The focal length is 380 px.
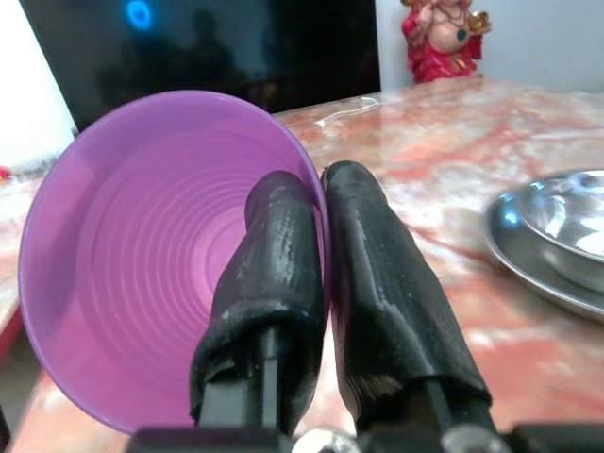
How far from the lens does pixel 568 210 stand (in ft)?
1.08

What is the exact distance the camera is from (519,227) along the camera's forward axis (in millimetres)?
296

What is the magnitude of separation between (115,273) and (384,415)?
0.10 metres

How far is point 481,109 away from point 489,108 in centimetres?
1.5

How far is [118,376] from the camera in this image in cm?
10.3

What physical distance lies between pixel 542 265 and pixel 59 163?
292 mm

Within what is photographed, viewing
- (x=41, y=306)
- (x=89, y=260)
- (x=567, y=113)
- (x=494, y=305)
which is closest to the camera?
(x=41, y=306)

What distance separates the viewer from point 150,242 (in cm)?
13.5

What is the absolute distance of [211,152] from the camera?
0.418ft

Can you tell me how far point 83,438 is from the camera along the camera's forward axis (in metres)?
0.24

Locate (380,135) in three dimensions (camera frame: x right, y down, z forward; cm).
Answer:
(14.0, -15.4, 68.0)

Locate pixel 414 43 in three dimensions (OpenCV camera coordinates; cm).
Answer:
(40.0, -63.2, 135.1)

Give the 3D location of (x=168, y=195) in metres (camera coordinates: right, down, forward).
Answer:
(-0.047, -0.009, 0.135)

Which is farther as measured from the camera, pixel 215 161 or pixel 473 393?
pixel 215 161

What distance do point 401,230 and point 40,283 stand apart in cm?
9.5

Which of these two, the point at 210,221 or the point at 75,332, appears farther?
the point at 210,221

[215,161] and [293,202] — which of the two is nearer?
[293,202]

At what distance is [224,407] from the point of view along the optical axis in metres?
0.06

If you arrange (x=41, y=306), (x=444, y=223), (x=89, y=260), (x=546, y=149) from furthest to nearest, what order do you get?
(x=546, y=149)
(x=444, y=223)
(x=89, y=260)
(x=41, y=306)

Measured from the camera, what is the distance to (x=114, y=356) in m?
0.11

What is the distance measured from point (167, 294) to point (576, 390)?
230 millimetres

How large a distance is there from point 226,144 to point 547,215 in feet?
1.04

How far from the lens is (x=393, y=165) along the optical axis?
1.779 feet
